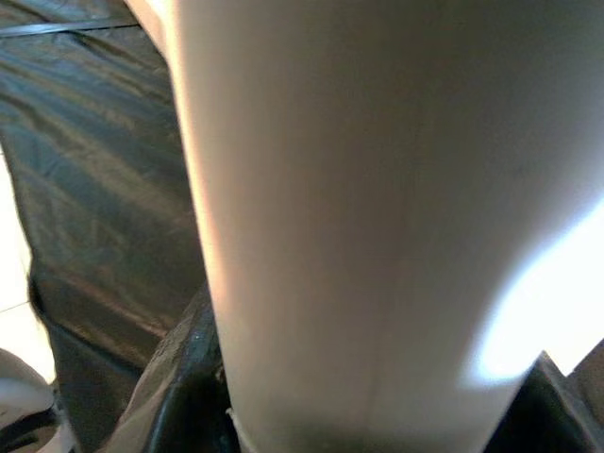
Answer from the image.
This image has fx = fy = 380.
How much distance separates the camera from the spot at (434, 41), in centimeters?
3.6 centimeters.
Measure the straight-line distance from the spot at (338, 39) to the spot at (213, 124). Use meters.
0.018 meters.
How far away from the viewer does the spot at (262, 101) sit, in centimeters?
4.0 centimeters.
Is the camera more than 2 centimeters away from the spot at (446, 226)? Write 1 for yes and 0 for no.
1
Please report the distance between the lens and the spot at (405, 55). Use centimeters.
3.7 centimeters.
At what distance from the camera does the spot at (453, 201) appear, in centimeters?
4.5 centimeters.
